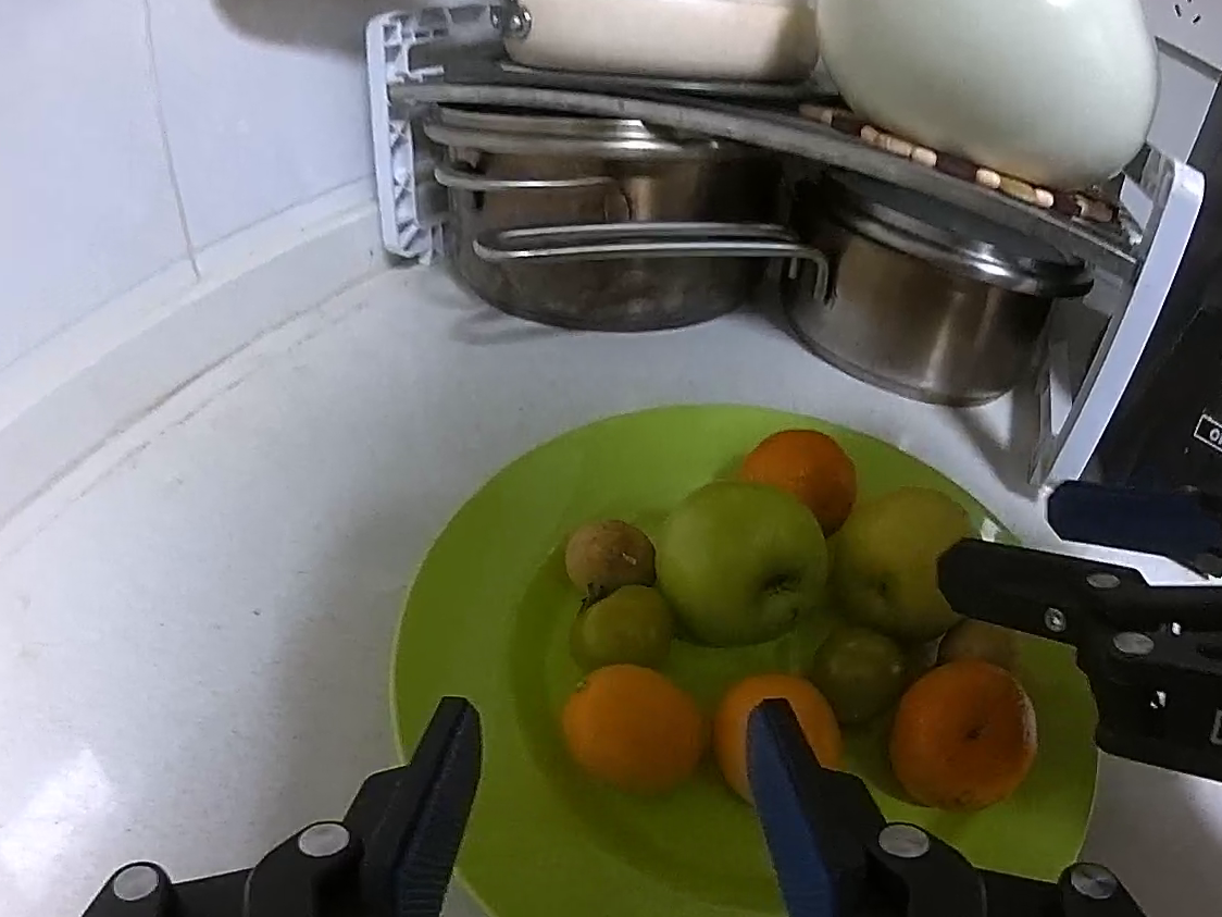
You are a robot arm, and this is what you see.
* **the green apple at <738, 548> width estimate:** 0.05 m
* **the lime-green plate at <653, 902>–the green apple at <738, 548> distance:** 0.09 m
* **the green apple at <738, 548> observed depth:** 0.18 m
